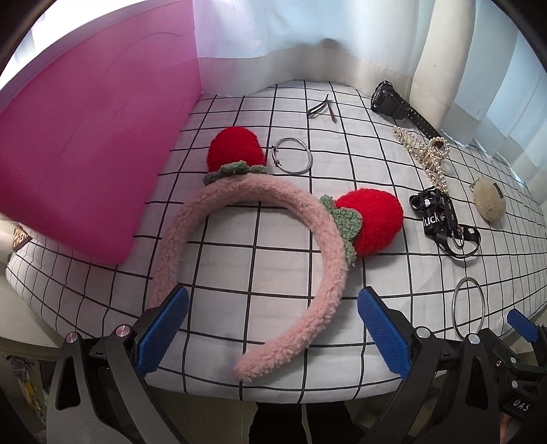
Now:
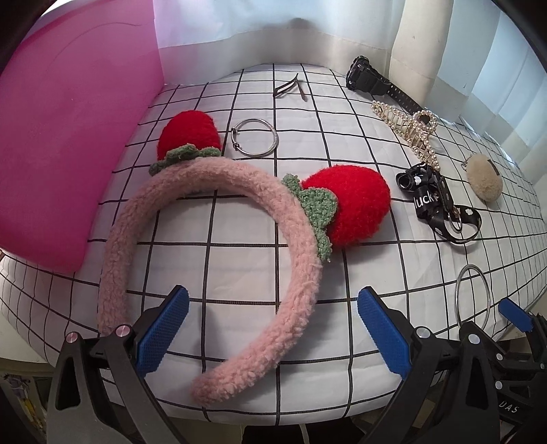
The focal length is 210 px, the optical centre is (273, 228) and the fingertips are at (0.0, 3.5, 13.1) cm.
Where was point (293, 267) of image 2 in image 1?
[326, 268]
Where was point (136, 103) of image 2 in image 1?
[177, 109]
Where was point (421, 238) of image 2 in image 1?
[426, 252]
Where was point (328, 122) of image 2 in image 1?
[354, 144]
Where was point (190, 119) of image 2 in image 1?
[238, 136]
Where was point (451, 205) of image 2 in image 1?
[455, 225]
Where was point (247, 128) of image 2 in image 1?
[285, 146]
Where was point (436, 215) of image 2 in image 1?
[441, 233]
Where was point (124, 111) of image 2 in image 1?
[169, 118]
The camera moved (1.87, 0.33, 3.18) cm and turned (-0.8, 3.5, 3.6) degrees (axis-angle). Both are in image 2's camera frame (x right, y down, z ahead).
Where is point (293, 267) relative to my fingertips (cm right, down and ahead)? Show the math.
Same point in image 1: (326, 268)
Lens distortion: small
Without the rotation = (326, 268) rotated by (0.8, -3.5, -3.6) degrees = (315, 261)
Parallax in x = 315 - 293 = 22 px
Pixels from centre = 315 - 273 = 42 px
Depth = (focal length · move right - pixels from centre · move ahead) / parallax = (210 · 1.87 - 42 · 3.18) / 22 = (392.7 - 133.56) / 22 = 259.14 / 22 = 11.8 cm
Right of the camera = (x - centre x) · depth / focal length = (293 - 273) · 11.8 / 210 = 1.1 cm
Down from the camera = (y - centre y) · depth / focal length = (267 - 228) · 11.8 / 210 = 2.2 cm
From the fingertips = (right, down, depth) - fingertips = (1.1, 2.2, 11.8) - (0.0, 3.5, 13.1) = (1.1, -1.3, -1.3) cm
Between the fingers? maybe
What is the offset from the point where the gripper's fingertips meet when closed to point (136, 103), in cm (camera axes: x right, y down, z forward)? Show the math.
Same point in image 1: (177, 109)
Lens distortion: too large to triangulate
Depth by eye ≈ 17.3 cm
Right of the camera ≈ -15.9 cm
Down from the camera ≈ -14.6 cm
From the fingertips = (right, down, depth) - fingertips = (-15.9, -14.6, 17.3) - (0.0, 3.5, 13.1) = (-15.9, -18.1, 4.2) cm
Between the fingers? no
